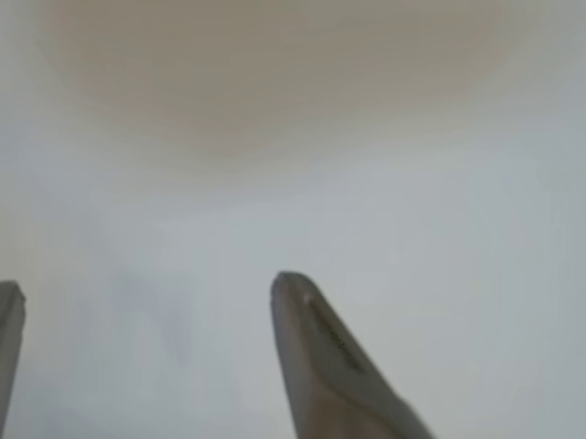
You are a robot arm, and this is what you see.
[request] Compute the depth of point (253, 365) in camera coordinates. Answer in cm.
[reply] 26.6
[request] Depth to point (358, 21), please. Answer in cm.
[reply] 15.5
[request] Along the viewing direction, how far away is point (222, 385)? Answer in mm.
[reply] 273
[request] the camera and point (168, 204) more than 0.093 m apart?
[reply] yes
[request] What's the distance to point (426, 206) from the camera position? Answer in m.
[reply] 0.209
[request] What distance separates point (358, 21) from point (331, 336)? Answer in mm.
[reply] 92
